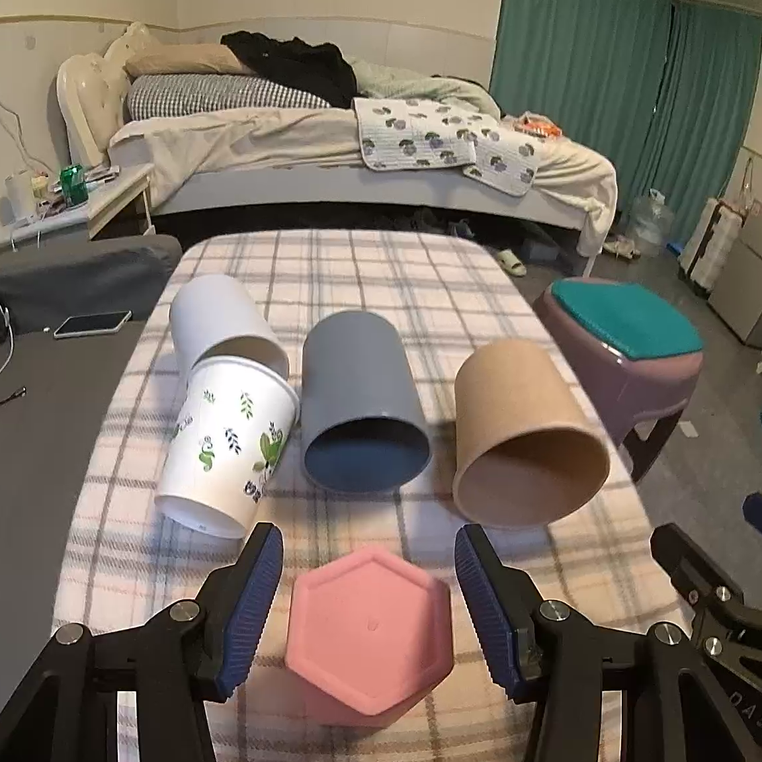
Camera distance of the leaf-print paper cup seen at x=237, y=417?
Options: 9.1 centimetres | 19.5 centimetres | 41.8 centimetres | 4.2 centimetres
19.5 centimetres
Can you tell how far the pink hexagonal cup seen at x=369, y=629 is from the camera?
Options: 10.3 centimetres | 18.6 centimetres | 3.2 centimetres | 5.7 centimetres
10.3 centimetres
How wide is the grey cup seen at x=366, y=440 from the gripper's point of view?
Options: 3.1 centimetres | 24.6 centimetres | 12.3 centimetres | 6.1 centimetres
6.1 centimetres
what depth is the grey cup seen at x=366, y=440 at
Options: 8.1 centimetres | 45.3 centimetres | 14.4 centimetres | 25.5 centimetres
25.5 centimetres
